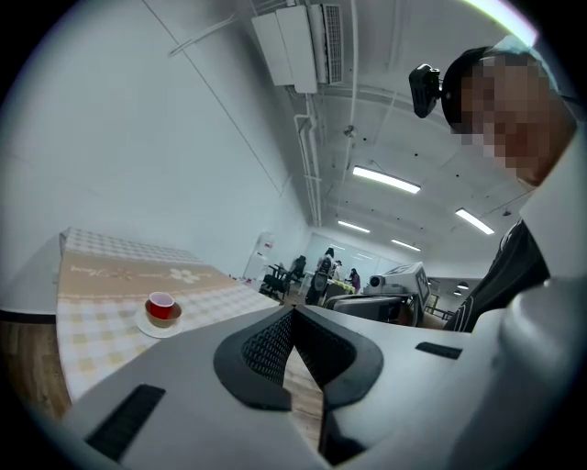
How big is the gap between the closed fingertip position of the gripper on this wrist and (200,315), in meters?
0.55

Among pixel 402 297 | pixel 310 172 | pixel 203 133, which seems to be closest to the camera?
pixel 402 297

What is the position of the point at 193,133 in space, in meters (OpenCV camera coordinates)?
(-0.841, -0.865, 0.860)

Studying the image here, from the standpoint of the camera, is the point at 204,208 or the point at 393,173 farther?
the point at 393,173

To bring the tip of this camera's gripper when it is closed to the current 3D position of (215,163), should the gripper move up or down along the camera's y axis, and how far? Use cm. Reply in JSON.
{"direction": "up", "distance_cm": 77.8}

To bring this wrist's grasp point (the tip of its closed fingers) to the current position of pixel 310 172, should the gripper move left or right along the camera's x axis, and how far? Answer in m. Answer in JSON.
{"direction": "right", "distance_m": 0.346}

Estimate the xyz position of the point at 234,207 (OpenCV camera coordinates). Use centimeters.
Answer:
(-75.0, -37.2, 168.4)

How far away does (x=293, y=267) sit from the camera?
5.08 metres

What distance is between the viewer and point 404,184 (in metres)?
1.82

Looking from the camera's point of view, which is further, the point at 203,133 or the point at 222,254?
the point at 222,254

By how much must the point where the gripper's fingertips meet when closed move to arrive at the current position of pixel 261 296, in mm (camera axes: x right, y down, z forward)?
(-227, 373, 814)

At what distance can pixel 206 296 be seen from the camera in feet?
1.97

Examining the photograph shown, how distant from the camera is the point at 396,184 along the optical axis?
6.317ft

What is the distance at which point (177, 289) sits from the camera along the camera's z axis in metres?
0.51

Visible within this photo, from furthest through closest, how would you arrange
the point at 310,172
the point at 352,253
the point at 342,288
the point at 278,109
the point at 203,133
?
1. the point at 352,253
2. the point at 342,288
3. the point at 310,172
4. the point at 278,109
5. the point at 203,133

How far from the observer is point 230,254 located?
188.6 cm

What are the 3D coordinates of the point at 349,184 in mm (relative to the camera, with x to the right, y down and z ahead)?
(1708, -1553, 3832)

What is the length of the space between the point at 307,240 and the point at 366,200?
2.54 meters

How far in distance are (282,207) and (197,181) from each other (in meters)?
1.99

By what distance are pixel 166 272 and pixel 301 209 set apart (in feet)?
12.65

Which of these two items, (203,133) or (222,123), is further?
(222,123)

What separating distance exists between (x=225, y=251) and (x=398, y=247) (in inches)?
236.62

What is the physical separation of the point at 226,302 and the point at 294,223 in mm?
3502

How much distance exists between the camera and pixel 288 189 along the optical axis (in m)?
2.96

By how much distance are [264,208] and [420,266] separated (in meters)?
2.37

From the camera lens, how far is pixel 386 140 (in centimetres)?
201.4

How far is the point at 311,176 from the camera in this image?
2.67 metres
